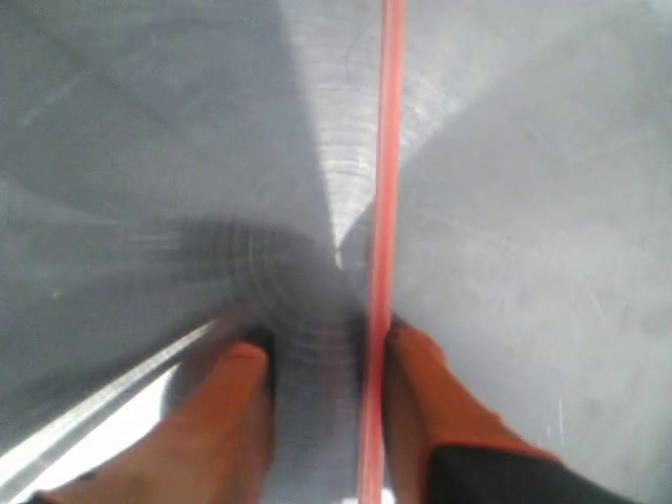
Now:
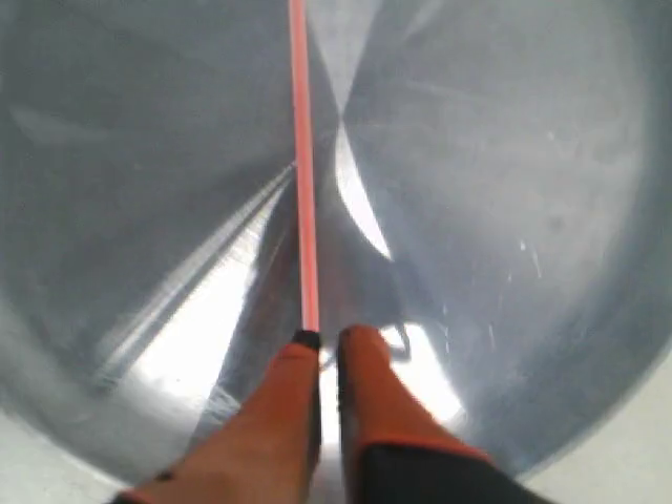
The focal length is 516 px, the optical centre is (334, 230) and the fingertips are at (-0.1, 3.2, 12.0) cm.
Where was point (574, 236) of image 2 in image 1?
[613, 428]
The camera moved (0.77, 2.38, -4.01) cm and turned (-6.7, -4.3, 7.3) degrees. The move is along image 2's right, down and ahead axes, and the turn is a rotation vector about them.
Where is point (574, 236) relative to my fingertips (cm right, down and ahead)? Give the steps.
Same point in image 1: (613, 428)
Lens distortion: small
With the camera's turn undone = (613, 428) rotated by (6.7, 4.3, -7.3) degrees = (674, 330)
Disparity in x = 674 - 574 = 100 px
Pixels from centre = 674 - 334 = 340 px
Depth = (focal length * move right - pixels from centre * move ahead) / disparity = (516 * 0.77 - 340 * (-4.01)) / 100 = (397.32 - (-1363.4)) / 100 = 1760.72 / 100 = 17.6 cm
Right of the camera = (x - centre x) * depth / focal length = (574 - 334) * 17.6 / 516 = 8.2 cm
Down from the camera = (y - centre y) * depth / focal length = (236 - 230) * 17.6 / 516 = 0.2 cm
From the fingertips = (right, down, depth) - fingertips = (8.2, 0.2, 17.6) - (-0.1, 3.2, 12.0) = (8.3, -3.0, 5.6) cm
Between the fingers? no
